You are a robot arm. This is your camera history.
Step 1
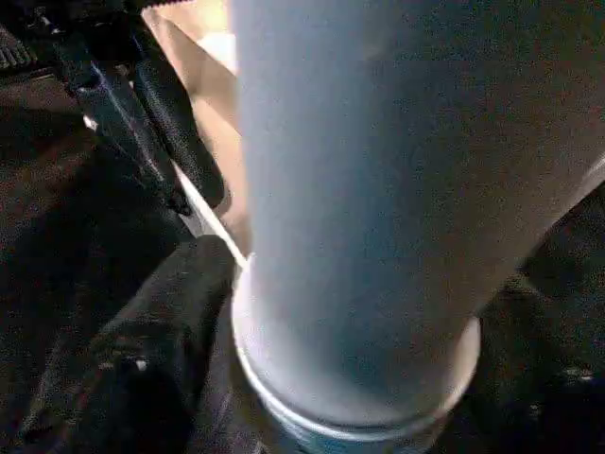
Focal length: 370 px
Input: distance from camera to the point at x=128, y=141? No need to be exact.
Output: about 17 cm
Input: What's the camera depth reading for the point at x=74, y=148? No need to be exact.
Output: about 21 cm
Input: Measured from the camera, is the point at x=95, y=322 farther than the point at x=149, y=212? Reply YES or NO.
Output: NO
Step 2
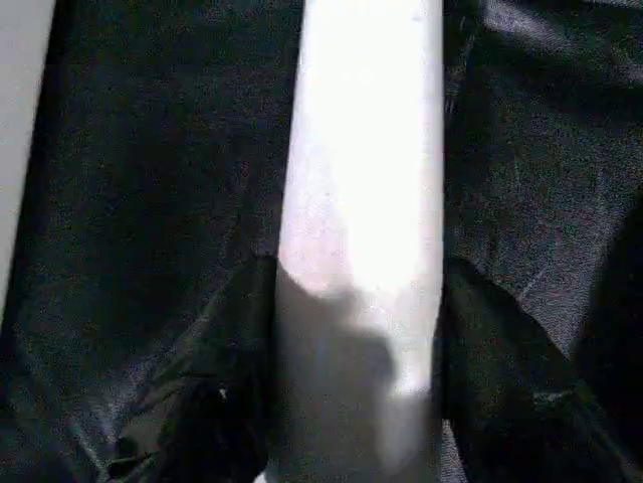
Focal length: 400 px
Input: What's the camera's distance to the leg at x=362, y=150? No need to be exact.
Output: about 9 cm
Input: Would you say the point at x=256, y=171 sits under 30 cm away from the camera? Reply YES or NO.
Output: YES
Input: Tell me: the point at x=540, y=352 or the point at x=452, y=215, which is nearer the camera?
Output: the point at x=540, y=352
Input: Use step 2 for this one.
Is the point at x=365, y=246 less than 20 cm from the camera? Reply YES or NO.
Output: YES
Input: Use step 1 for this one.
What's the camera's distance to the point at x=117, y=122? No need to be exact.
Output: about 16 cm
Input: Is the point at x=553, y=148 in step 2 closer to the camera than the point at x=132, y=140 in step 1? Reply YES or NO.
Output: YES
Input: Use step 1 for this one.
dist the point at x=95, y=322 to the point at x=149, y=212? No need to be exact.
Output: about 6 cm
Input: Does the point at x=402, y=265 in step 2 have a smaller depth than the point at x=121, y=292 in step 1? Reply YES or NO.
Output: YES
